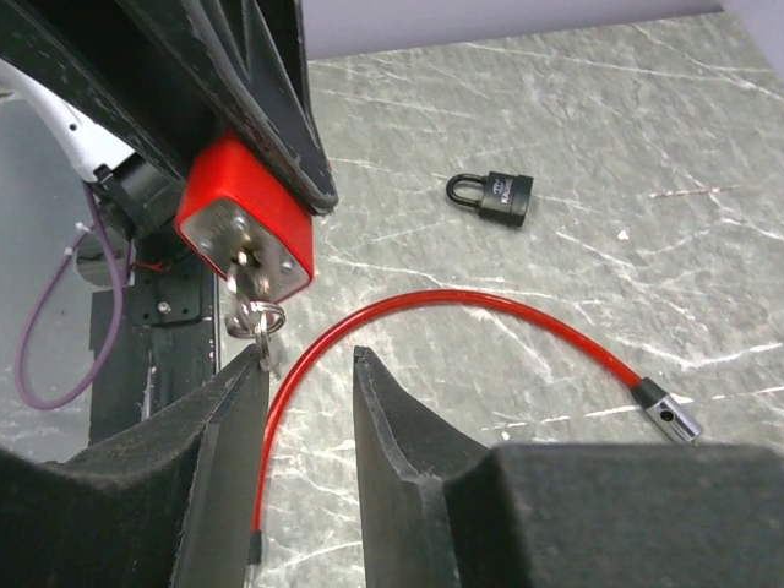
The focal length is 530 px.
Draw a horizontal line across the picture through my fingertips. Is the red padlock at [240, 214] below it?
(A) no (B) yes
A
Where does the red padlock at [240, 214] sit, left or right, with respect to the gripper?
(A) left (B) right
A
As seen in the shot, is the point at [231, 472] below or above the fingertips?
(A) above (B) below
B
